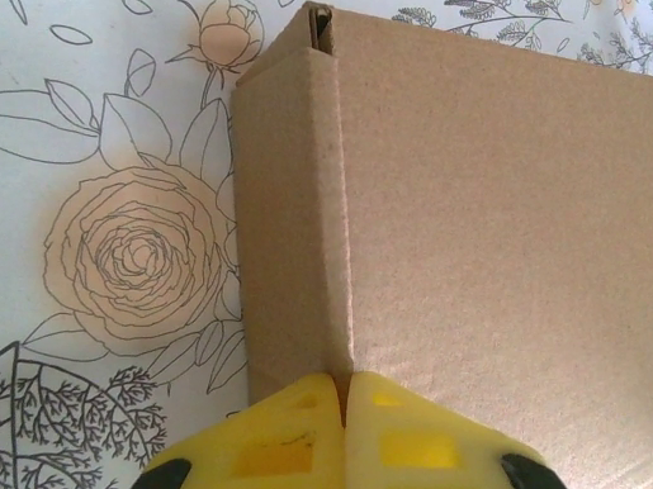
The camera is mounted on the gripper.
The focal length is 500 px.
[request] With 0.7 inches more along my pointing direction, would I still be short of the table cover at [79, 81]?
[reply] Yes
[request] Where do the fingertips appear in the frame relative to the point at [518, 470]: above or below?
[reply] Above
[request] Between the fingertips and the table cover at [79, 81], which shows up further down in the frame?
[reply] The fingertips
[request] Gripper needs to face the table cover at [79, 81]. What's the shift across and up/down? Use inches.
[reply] Left by 2.2 inches and up by 2.1 inches
